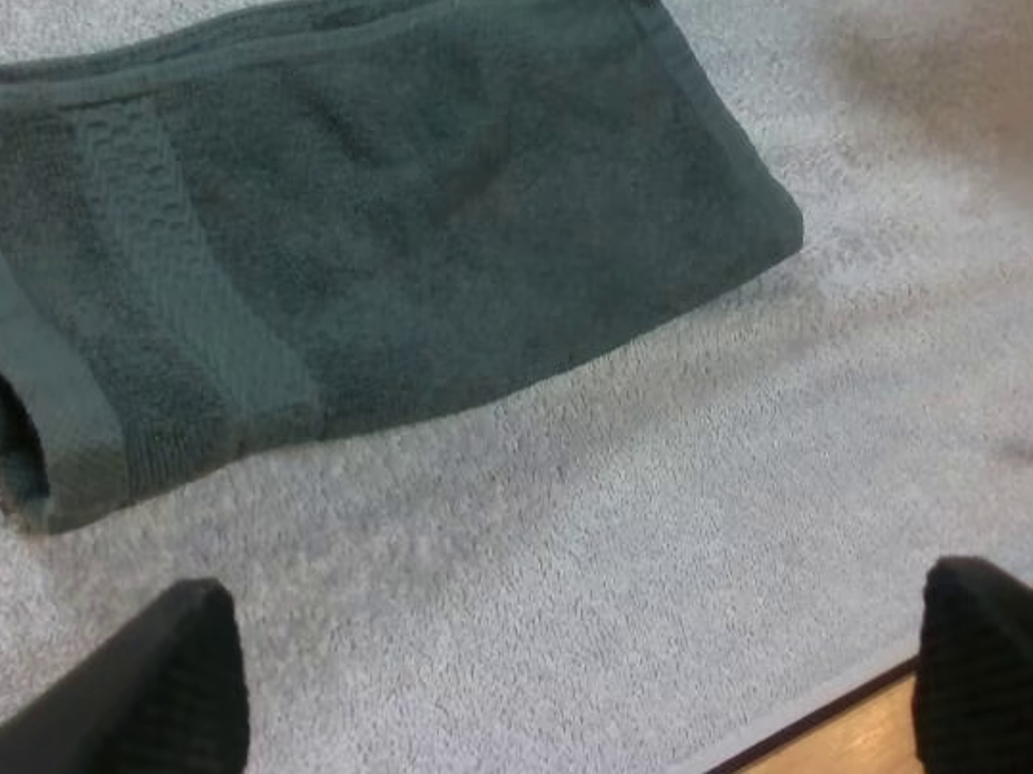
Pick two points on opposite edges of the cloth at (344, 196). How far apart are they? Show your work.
Physical span ≈ 14.7 cm
Edges: (285, 3), (412, 419)
Apparent span = √((412 - 285)² + (419 - 3)²) = 435 px
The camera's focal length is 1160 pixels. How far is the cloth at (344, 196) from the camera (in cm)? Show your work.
Distance from the camera = focal length · physical span / apparent span = 1160 · 14.7 / 435 = 39.2 cm
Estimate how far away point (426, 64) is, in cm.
41.2
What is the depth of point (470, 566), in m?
0.366
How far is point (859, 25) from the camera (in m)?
0.541
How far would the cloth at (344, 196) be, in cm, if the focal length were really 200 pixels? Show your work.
Distance from the camera = focal length · physical span / apparent span = 200 · 14.7 / 435 = 6.8 cm
